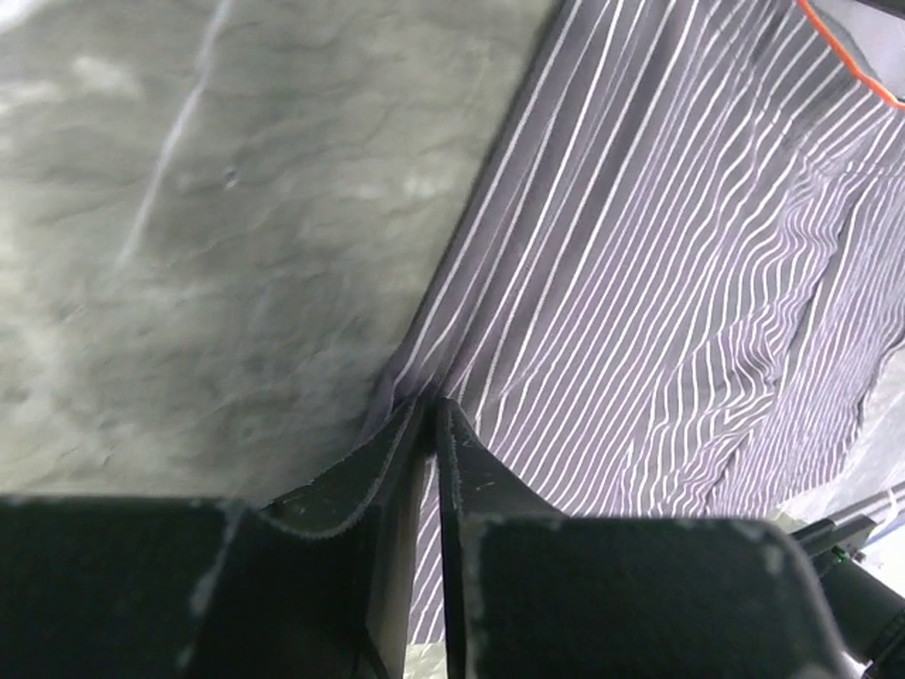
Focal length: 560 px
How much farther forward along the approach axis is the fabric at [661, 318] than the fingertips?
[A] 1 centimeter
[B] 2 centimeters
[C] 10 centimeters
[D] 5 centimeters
D

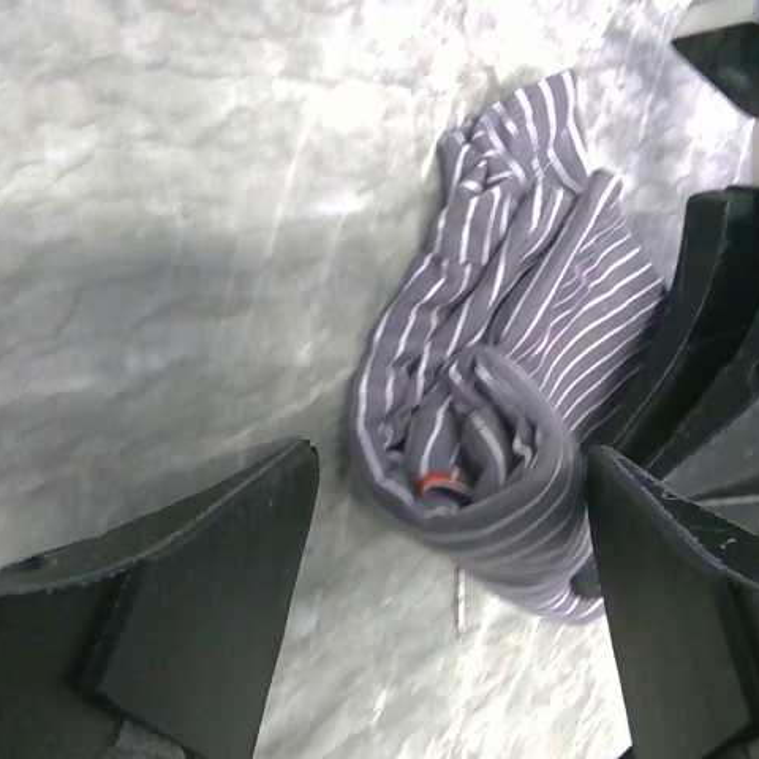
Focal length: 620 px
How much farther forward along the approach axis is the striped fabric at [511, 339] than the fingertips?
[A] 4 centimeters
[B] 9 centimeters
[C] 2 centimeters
A

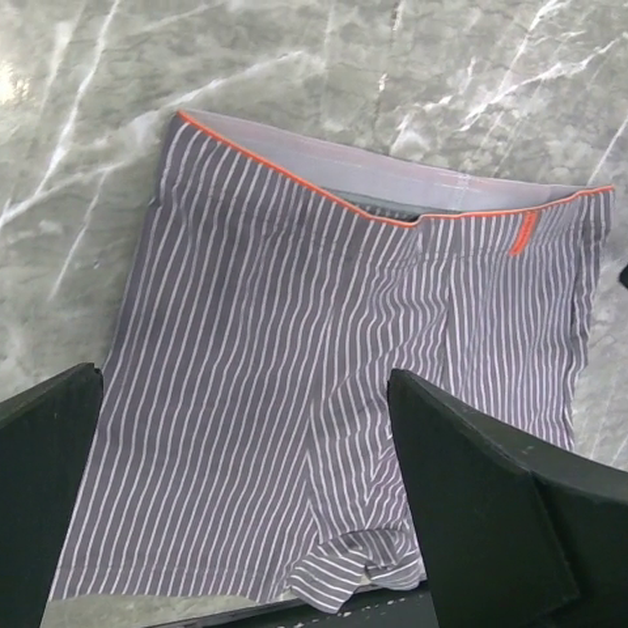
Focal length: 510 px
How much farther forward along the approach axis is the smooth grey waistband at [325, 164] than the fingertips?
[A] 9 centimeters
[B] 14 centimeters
B

